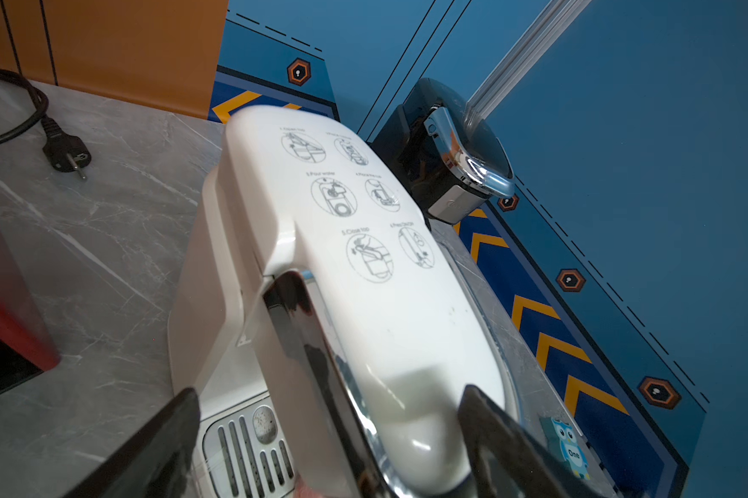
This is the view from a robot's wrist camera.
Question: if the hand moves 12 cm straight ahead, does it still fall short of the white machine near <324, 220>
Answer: No.

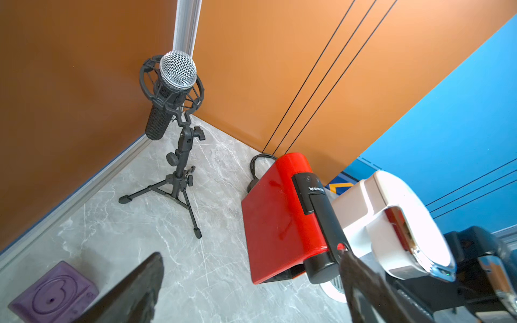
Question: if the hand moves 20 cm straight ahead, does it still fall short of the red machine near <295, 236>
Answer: No.

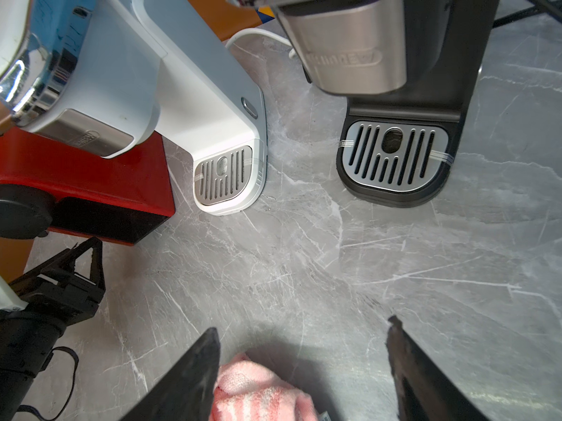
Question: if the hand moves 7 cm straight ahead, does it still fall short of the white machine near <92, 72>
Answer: Yes.

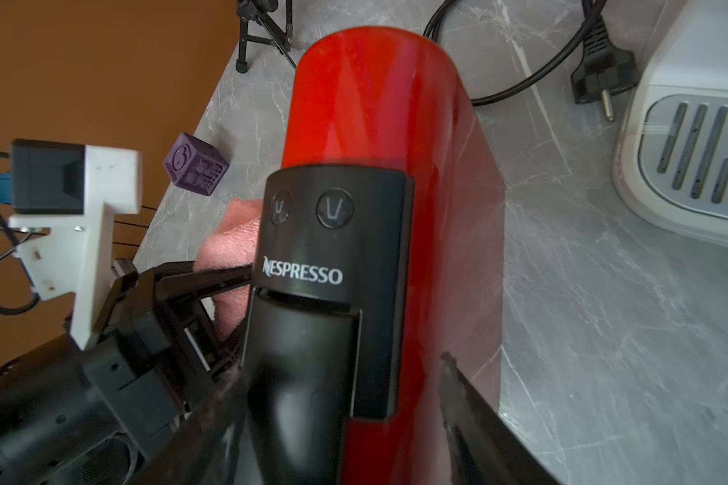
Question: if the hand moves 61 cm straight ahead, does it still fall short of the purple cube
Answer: No.

